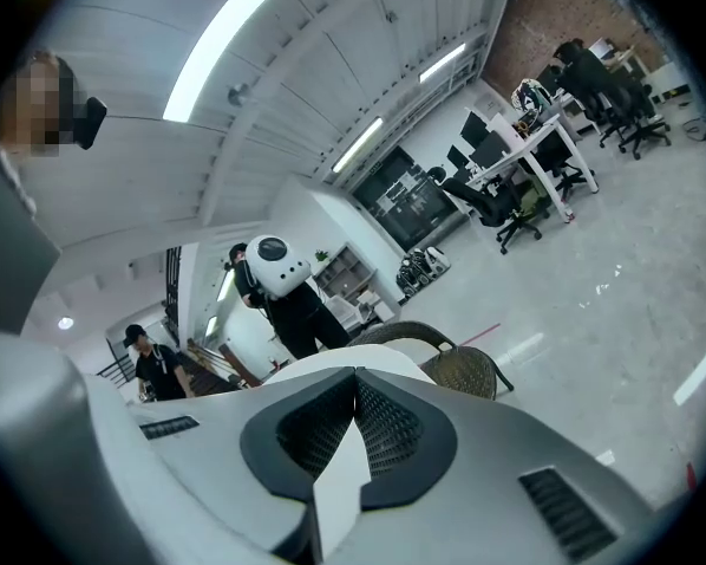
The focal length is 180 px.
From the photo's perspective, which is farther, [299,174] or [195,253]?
[299,174]

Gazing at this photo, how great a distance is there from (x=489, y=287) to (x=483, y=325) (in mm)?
405

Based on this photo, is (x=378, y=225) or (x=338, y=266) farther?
(x=378, y=225)

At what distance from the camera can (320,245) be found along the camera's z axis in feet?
8.27

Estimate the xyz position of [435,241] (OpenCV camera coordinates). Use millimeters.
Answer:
(1936, -957, 3905)

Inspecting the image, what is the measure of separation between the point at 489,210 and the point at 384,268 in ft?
4.95

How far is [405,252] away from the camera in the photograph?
4266 mm

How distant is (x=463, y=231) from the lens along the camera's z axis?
2975mm

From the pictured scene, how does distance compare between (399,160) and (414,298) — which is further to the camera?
(399,160)

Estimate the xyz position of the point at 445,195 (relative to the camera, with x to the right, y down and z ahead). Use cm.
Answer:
(212.9, -199.0, 355.1)

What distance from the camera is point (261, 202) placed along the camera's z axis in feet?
8.19

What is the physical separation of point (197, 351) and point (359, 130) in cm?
588.1

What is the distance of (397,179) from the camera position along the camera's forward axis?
3.77 meters

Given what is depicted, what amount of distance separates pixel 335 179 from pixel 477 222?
9.487ft

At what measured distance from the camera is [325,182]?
3258 mm

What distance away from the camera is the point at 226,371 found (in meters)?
3.11

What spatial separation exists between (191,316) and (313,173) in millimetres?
3694

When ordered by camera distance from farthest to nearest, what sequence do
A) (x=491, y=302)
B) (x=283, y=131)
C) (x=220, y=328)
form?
(x=220, y=328) > (x=283, y=131) > (x=491, y=302)

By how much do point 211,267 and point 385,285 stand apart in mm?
3043

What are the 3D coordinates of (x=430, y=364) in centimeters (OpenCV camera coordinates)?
(29.5, 31.7, 61.9)

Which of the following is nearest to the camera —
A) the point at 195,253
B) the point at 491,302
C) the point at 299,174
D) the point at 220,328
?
the point at 491,302

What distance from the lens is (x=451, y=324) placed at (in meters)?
1.26

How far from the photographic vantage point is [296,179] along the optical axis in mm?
2368
